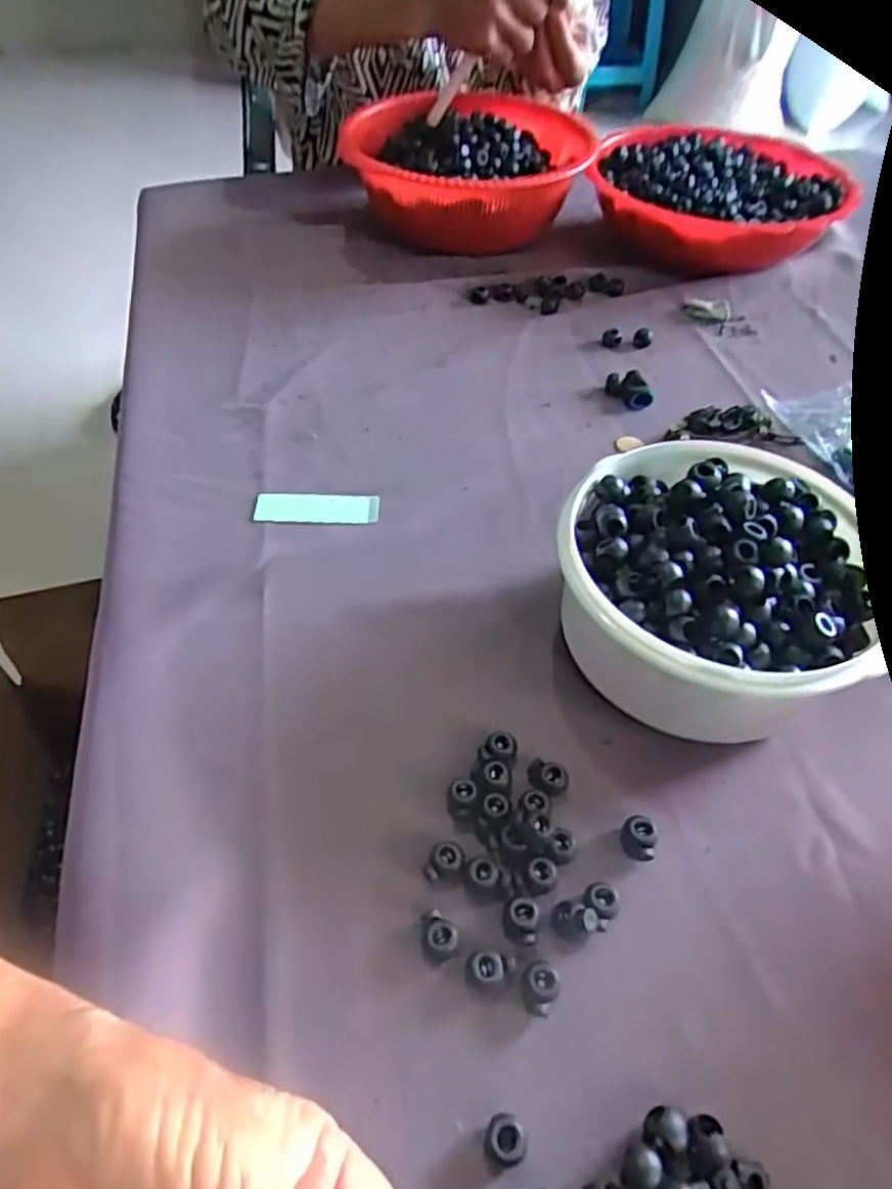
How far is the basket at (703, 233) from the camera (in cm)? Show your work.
Opposite edges: (596, 197), (861, 197)
Real size ≈ 25.6 cm
Size in the image = 861 - 596 = 265 px
Focal length ≈ 720 px
Depth = focal length × real size / size in the image = 720 × 25.6 / 265 = 69.6 cm
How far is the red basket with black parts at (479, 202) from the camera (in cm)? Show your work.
Opposite edges: (338, 153), (598, 153)
Real size ≈ 25.6 cm
Size in the image = 598 - 338 = 260 px
Depth = focal length × real size / size in the image = 720 × 25.6 / 260 = 70.9 cm
